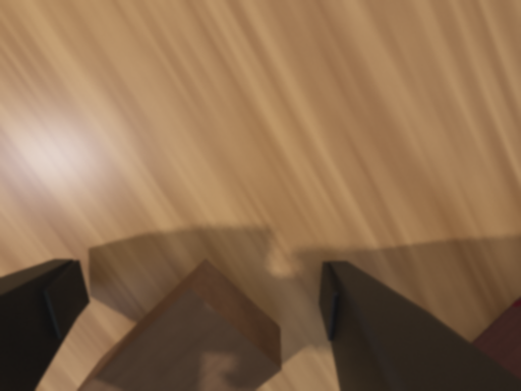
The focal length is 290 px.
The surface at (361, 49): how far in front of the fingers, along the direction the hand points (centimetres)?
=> Approximately 1cm
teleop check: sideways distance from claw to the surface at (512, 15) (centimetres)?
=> Right by 8cm
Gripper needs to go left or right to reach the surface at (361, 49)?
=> Right
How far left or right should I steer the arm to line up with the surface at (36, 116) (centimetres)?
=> Left by 5cm
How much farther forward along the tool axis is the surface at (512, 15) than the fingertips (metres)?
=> Approximately 0.01m
